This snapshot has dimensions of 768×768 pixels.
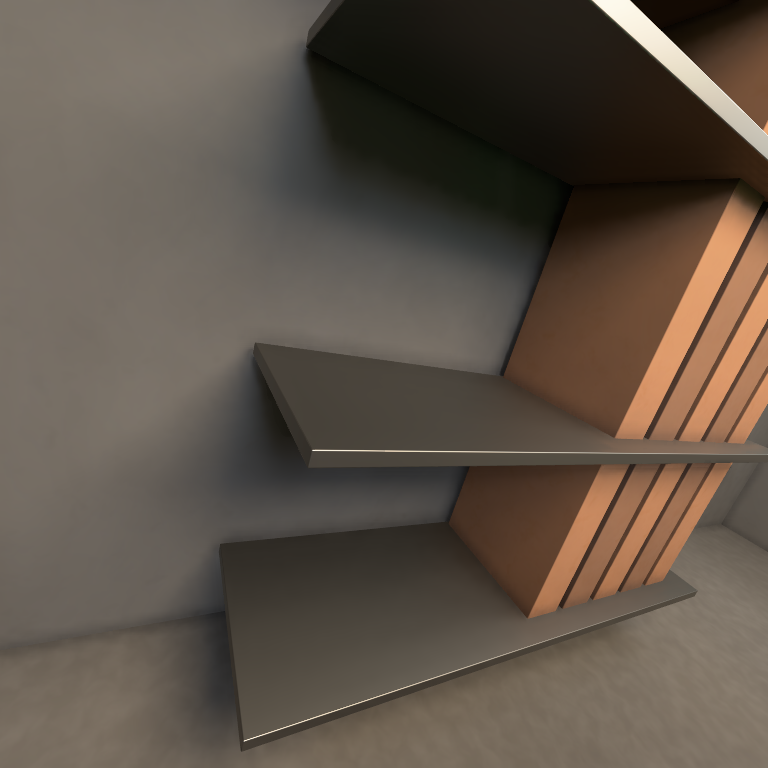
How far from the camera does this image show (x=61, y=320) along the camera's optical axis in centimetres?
66.7

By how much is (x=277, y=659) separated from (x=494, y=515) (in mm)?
637

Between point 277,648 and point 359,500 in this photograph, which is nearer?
point 277,648

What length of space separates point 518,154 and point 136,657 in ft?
4.586

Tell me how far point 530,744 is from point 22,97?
5.104ft

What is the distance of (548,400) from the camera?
0.978m

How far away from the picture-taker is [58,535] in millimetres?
798

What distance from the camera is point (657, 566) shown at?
1209mm

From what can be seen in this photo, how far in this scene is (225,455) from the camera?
885 mm

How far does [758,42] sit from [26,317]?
130.5cm

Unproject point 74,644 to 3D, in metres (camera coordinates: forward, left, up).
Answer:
(0.884, 0.686, -0.578)

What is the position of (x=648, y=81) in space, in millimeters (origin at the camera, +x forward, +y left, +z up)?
(490, -325, 372)

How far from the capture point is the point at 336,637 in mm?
795

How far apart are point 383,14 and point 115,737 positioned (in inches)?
49.95

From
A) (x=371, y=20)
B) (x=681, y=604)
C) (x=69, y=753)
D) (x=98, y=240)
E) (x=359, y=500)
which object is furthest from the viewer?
(x=681, y=604)

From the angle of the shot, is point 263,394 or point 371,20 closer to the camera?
point 371,20

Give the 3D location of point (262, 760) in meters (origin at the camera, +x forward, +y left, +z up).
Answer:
(0.779, 0.238, -0.736)

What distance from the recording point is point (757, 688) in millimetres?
1283

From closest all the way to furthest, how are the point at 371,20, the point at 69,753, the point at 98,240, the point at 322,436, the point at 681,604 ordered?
the point at 322,436 → the point at 371,20 → the point at 98,240 → the point at 69,753 → the point at 681,604

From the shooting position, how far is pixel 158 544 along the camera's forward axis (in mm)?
898

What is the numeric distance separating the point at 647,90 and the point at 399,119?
427 mm

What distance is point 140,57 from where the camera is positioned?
0.588 m
